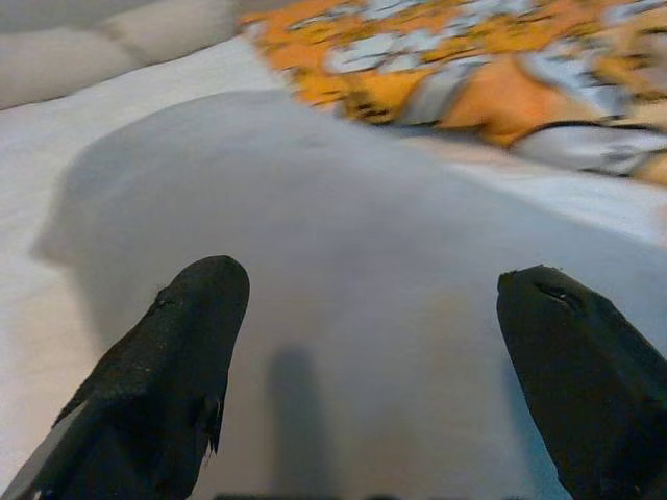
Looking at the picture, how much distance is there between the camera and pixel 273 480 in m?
0.13

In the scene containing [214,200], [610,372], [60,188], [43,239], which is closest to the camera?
[610,372]

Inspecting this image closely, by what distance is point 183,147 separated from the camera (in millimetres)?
243

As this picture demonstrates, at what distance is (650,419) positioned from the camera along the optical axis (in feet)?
0.20

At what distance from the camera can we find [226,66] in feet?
2.76

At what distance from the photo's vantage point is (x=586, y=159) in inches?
15.54

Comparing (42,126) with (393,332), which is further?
(42,126)

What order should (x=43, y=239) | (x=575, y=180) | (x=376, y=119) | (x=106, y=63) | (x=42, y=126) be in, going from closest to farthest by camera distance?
(x=43, y=239)
(x=575, y=180)
(x=376, y=119)
(x=42, y=126)
(x=106, y=63)

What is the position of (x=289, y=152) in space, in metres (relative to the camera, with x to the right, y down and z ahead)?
(-0.023, -0.048, 0.208)

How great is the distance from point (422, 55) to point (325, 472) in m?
0.67

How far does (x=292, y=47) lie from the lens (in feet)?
2.73

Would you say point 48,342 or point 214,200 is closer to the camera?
point 214,200

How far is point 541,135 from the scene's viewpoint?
15.99 inches

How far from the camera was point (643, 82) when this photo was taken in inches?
16.70

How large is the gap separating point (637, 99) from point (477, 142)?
0.15 m

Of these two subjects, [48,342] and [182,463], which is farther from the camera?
[48,342]

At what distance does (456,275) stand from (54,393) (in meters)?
0.34

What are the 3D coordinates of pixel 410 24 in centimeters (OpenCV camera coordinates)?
(13.5, -42.2, 79.8)

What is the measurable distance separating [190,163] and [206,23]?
91.5cm

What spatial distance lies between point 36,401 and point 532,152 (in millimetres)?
482

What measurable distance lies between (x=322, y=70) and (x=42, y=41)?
672 millimetres

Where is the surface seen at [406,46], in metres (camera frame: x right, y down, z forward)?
(0.116, -0.340, 0.712)

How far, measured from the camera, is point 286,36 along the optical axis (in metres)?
0.89
